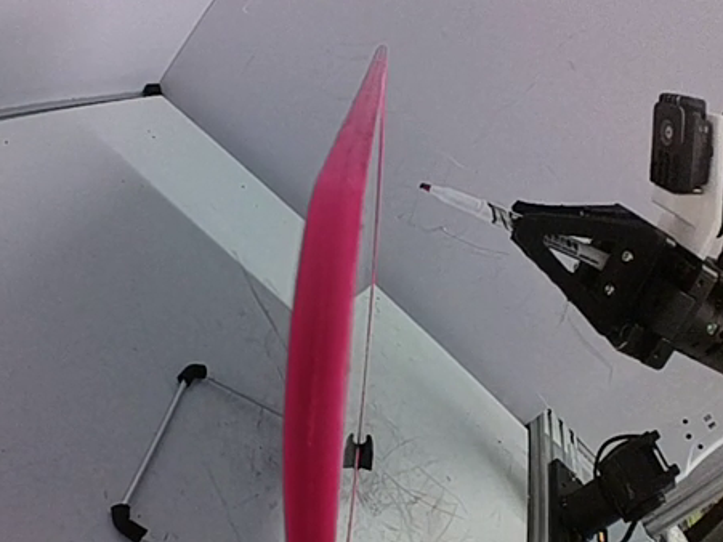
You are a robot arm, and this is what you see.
From the viewpoint of this photo, the surface at (x=55, y=366) is 31.1 centimetres away.
Looking at the surface at (x=427, y=48) and the surface at (x=440, y=507), the one further back is the surface at (x=427, y=48).
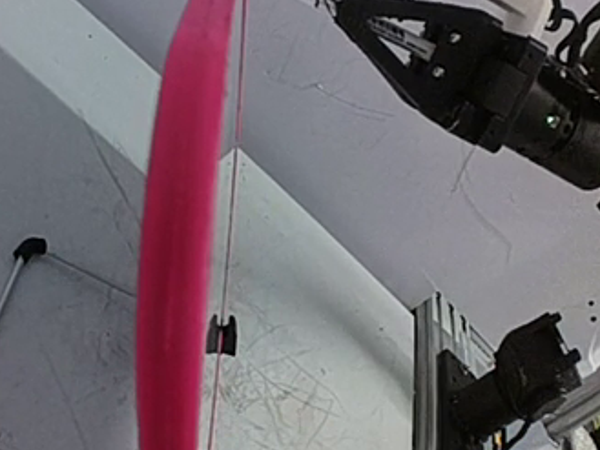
From the viewpoint of this photo, the surface at (x=101, y=177) is 48.7 centimetres away.
Looking at the surface at (x=92, y=184) and the surface at (x=527, y=254), the one further back is the surface at (x=527, y=254).
